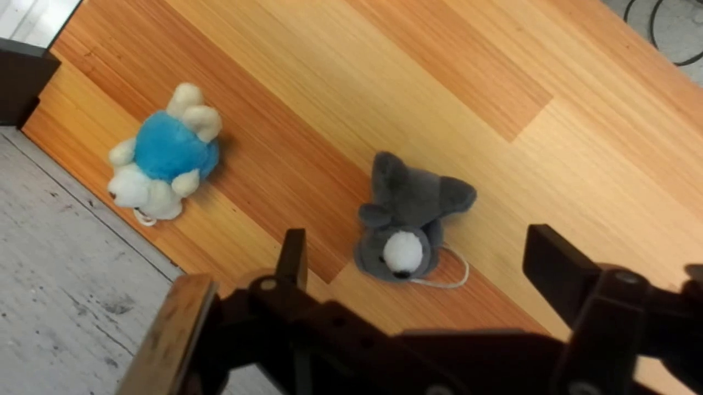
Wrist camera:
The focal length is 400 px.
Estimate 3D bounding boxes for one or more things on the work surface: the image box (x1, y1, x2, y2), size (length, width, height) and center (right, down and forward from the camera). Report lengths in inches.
- gray plush toy: [354, 152, 477, 283]; [2.3, 2.0, 1.6]; [1.1, 0.5, 8.0] in
- white blue teddy bear: [108, 83, 222, 226]; [3.1, 1.5, 1.6]; [-3.7, -0.7, 8.3] in

